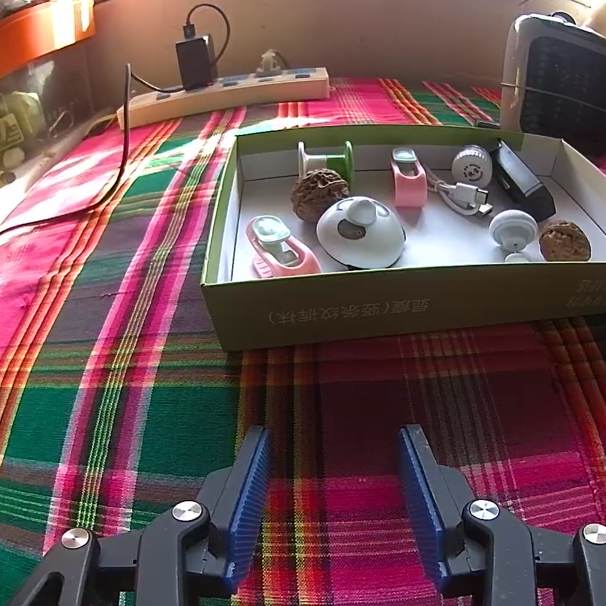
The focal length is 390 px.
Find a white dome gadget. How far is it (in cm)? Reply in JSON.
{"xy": [359, 231], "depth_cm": 16.9}
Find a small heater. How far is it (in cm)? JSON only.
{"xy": [564, 75], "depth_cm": 21.7}
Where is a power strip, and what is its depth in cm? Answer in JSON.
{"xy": [296, 84], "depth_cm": 35.6}
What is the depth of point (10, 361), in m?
0.150
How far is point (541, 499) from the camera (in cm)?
11.1
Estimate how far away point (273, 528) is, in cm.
10.9
